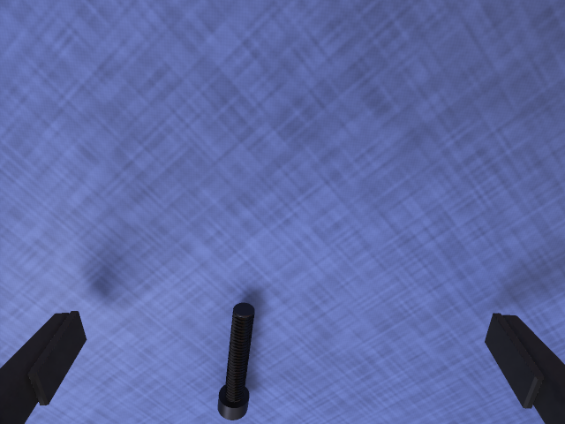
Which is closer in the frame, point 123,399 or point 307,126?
point 307,126

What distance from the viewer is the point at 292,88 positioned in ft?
0.293

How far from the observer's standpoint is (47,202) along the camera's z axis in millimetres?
103

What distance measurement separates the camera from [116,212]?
103 mm

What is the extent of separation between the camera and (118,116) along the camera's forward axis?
93 mm

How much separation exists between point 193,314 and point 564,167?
0.332 ft

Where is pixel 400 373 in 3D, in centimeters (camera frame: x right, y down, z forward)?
(3.6, 4.9, 12.6)

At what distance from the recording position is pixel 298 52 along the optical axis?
0.086 metres

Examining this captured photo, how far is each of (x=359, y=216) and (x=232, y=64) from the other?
0.047m

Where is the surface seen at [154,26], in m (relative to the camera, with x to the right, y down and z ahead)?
(-0.026, -0.038, 0.084)

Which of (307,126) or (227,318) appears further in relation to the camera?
(227,318)

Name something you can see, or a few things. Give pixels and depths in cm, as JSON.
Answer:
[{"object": "bolt", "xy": [237, 365], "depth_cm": 11.6}]

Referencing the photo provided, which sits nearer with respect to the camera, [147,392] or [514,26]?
[514,26]

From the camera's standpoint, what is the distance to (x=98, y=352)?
12.5 centimetres

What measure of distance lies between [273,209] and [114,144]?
4.0cm

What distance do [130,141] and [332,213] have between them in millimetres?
51

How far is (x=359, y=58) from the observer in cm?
8.6

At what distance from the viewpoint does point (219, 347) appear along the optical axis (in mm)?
123
